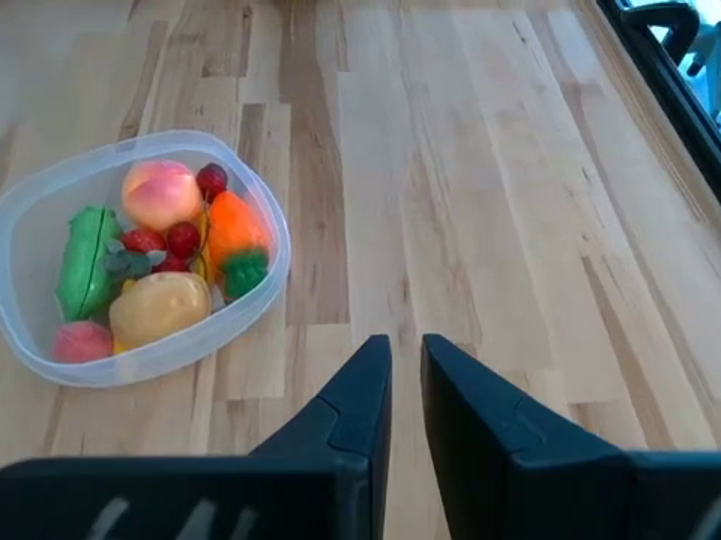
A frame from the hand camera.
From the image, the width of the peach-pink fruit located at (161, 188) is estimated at 5.1 centimeters.
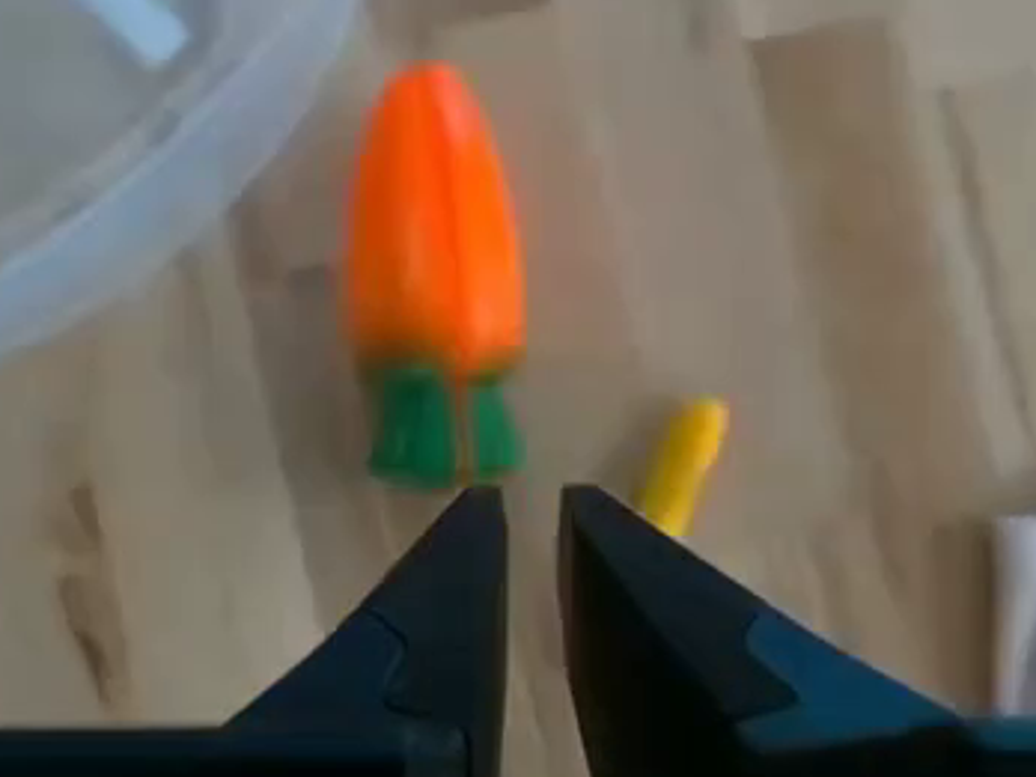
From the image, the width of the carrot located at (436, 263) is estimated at 3.7 centimeters.
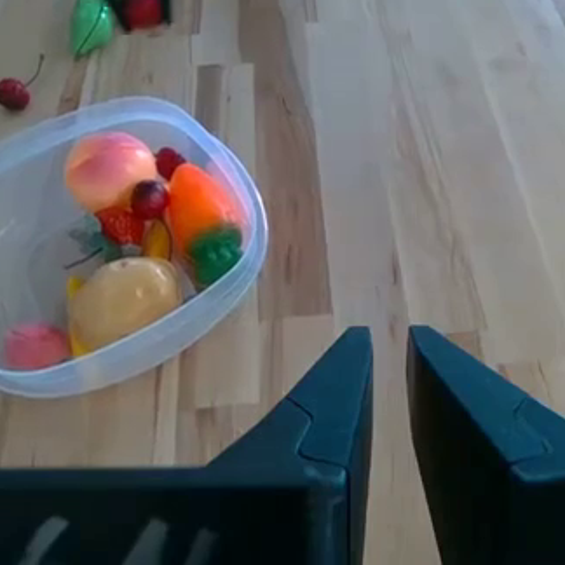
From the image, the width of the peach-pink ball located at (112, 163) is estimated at 5.2 centimeters.
